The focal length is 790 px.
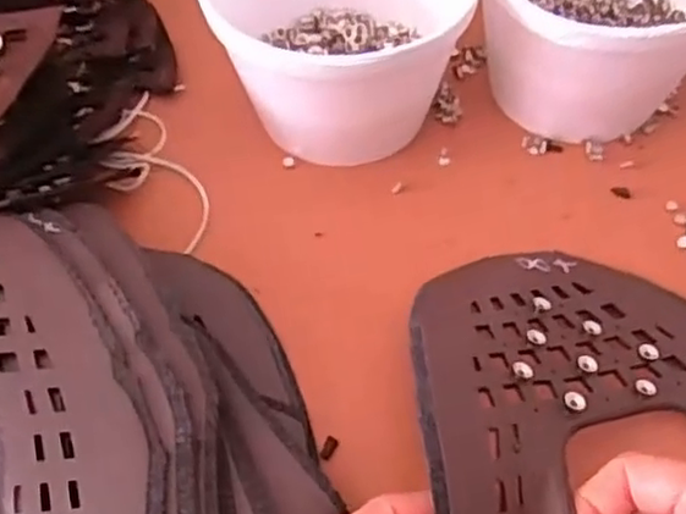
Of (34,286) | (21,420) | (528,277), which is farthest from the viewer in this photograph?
(528,277)

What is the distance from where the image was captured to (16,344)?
29.3 centimetres

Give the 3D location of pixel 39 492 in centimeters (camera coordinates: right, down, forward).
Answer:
(-10.5, 8.1, 26.1)

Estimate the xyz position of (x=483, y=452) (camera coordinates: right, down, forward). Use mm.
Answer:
(48, 67, 264)

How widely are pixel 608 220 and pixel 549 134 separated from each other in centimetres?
6.0

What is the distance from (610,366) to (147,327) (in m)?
0.18

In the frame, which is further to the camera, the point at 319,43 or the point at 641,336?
the point at 319,43

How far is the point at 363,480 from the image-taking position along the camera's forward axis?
0.30m

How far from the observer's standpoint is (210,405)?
285 millimetres

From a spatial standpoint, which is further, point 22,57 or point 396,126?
point 396,126

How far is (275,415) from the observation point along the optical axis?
12.21 inches

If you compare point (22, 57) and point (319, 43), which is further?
point (319, 43)

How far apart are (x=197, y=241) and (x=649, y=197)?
0.722 feet

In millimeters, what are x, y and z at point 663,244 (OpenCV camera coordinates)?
(149, -4, 378)

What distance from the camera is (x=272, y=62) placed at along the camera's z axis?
0.37 meters

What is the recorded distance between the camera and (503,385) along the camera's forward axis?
11.32 inches

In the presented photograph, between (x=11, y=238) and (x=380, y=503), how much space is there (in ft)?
0.62

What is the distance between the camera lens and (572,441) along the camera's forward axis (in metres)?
0.28

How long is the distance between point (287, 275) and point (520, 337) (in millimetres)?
114

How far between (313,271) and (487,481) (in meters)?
0.14

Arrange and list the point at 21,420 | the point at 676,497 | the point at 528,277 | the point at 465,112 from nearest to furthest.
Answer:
the point at 676,497 < the point at 21,420 < the point at 528,277 < the point at 465,112

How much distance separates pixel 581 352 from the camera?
1.042 ft

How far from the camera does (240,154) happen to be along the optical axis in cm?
42.1
